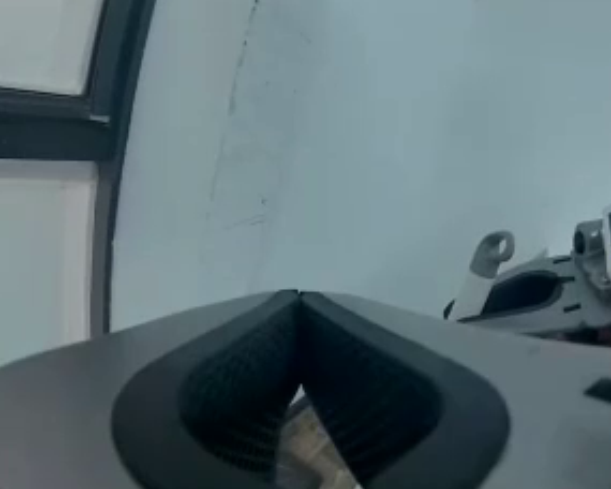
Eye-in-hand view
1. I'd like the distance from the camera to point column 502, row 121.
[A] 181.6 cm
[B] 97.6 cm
B
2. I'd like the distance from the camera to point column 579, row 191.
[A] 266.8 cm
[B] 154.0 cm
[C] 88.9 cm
C
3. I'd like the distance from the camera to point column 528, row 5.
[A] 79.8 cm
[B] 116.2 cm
A
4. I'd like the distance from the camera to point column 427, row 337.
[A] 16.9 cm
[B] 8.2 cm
B
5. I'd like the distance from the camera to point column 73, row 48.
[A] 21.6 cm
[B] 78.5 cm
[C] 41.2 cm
C
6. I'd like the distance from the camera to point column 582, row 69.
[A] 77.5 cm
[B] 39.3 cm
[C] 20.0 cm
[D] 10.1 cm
A
